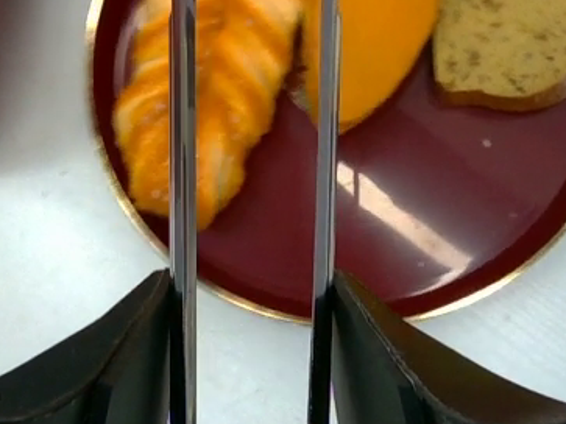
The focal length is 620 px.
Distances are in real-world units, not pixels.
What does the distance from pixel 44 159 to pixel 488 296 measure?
279 millimetres

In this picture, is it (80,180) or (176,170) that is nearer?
(176,170)

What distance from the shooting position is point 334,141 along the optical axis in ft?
1.097

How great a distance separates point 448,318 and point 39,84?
28.9 cm

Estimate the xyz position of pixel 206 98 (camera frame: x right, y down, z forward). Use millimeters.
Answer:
(-42, -61, 328)

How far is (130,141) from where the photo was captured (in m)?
0.340

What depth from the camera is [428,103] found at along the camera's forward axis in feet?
1.144

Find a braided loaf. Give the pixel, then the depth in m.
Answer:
[244, 2], 0.327 m

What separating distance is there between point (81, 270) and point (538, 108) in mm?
280

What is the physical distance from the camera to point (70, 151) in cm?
38.2

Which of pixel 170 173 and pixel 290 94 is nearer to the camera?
pixel 170 173

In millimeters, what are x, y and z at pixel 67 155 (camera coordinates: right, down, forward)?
(-137, -36, 382)

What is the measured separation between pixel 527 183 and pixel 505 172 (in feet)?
0.041

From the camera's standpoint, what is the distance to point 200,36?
13.10 inches

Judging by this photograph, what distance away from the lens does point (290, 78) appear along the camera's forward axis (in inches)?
13.70

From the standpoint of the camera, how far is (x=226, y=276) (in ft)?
1.158

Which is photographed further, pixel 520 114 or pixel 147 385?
pixel 520 114

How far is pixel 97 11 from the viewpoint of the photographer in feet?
1.170
